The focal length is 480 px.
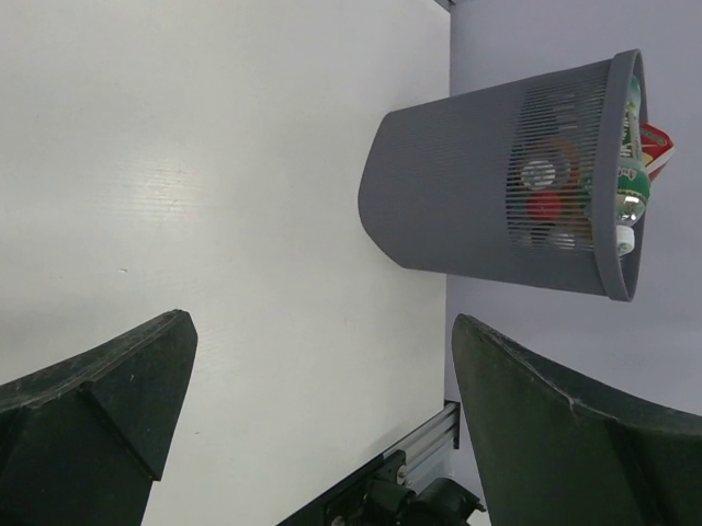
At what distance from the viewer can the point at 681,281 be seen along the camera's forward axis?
0.69 m

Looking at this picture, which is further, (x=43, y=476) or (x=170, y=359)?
(x=170, y=359)

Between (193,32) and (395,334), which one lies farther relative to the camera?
(395,334)

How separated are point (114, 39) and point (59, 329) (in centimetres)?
22.2

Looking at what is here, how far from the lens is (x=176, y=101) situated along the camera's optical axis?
1.317 feet

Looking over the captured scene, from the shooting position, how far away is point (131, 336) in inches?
4.51

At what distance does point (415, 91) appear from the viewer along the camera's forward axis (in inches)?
28.77

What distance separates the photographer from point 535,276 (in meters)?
0.54

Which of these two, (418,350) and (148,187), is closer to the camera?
(148,187)

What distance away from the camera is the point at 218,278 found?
448 millimetres

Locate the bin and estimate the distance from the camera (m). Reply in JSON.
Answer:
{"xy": [457, 186], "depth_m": 0.535}

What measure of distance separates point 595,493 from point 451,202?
1.607ft

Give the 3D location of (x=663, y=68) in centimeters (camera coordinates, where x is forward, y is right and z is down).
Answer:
(68.8, 44.4, -27.7)

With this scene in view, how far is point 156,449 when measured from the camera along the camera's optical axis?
11.8 cm

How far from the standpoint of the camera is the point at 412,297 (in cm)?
75.6

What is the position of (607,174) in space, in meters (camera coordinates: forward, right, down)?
(0.431, 0.229, -0.079)

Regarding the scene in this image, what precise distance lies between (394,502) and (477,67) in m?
0.71

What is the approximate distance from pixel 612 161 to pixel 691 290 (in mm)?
374
